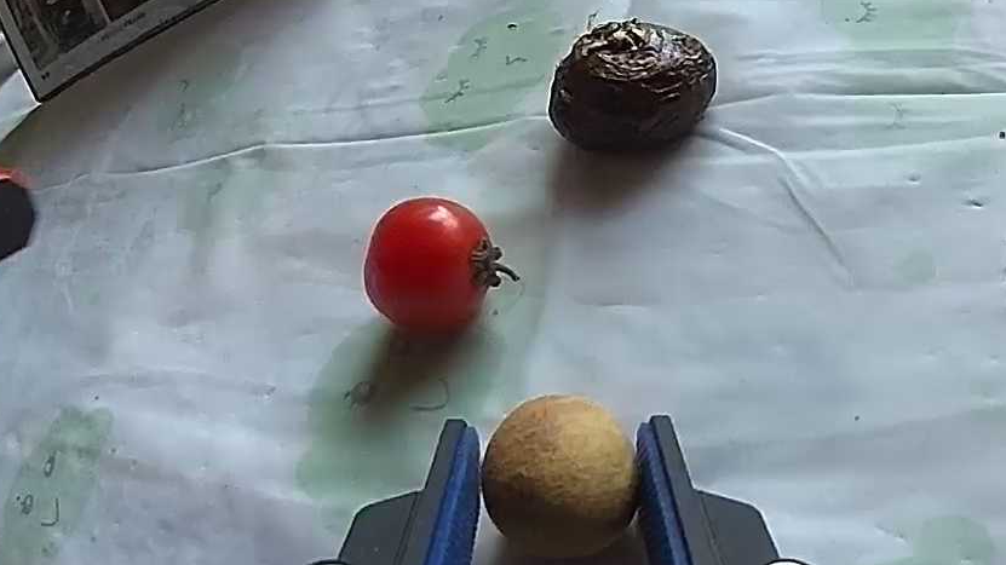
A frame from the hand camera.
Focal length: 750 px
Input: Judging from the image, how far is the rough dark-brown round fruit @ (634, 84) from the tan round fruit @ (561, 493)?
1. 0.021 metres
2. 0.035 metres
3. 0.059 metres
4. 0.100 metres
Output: 4
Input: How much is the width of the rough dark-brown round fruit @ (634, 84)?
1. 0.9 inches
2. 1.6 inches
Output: 2
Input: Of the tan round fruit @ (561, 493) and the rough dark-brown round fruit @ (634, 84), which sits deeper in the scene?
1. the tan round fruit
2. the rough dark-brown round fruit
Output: 2
